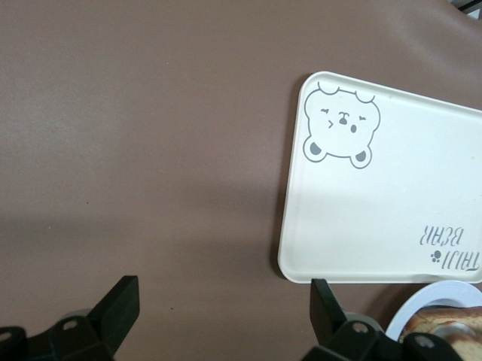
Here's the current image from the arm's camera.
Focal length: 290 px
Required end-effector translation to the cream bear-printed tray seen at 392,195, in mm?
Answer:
right by 220, up by 24, forward by 249
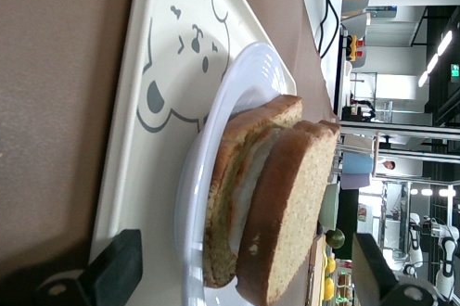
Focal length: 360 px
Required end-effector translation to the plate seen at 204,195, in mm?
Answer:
left by 20, up by 26, forward by 1
